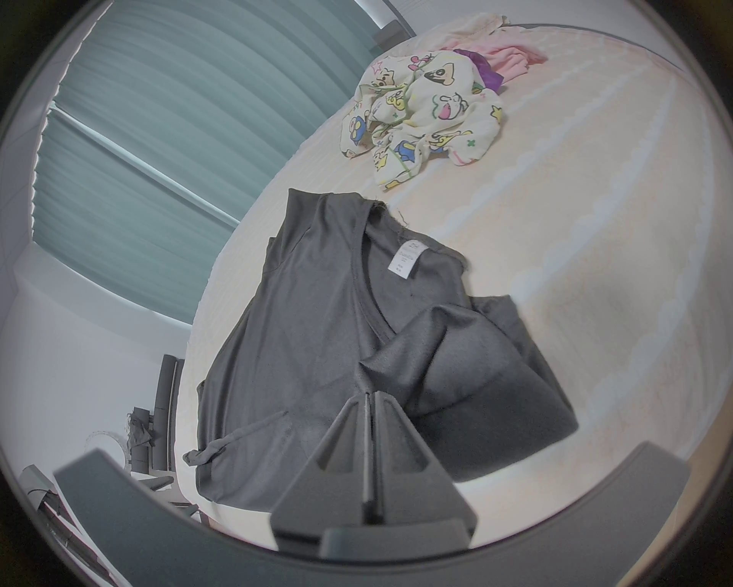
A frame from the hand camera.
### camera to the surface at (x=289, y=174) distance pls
Estimated at 68.7 centimeters.

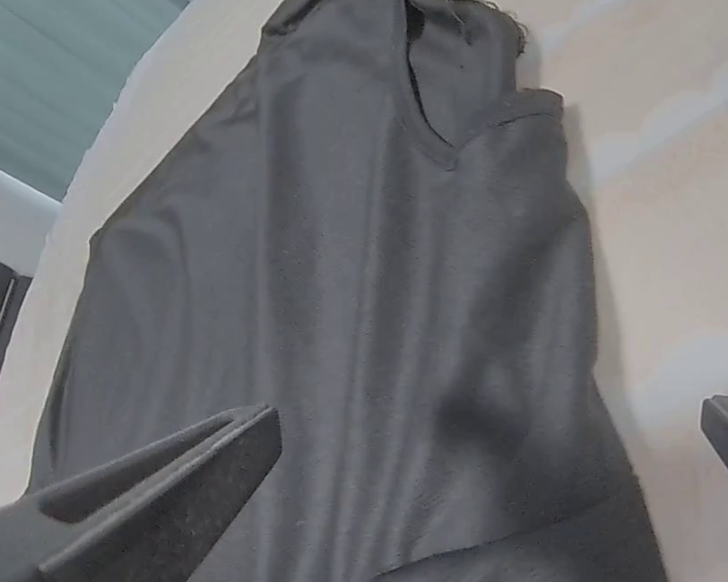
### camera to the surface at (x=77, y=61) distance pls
Estimated at 169.2 centimeters.

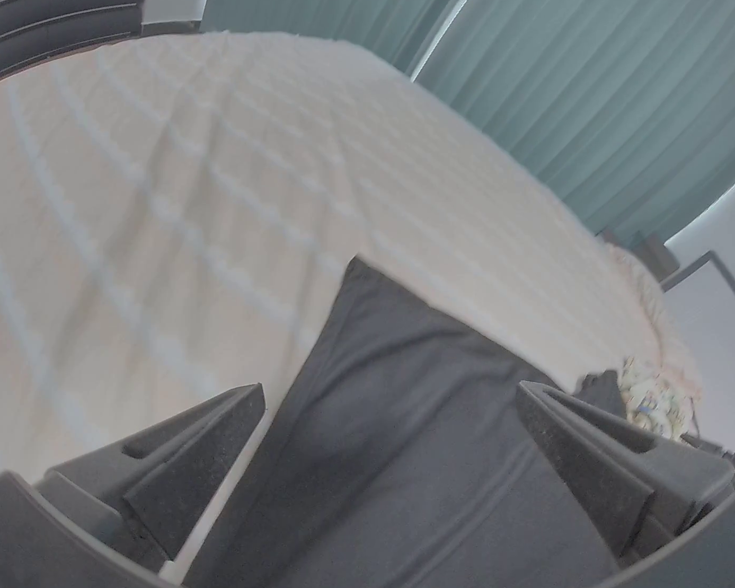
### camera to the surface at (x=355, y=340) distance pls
Estimated at 23.1 centimeters.

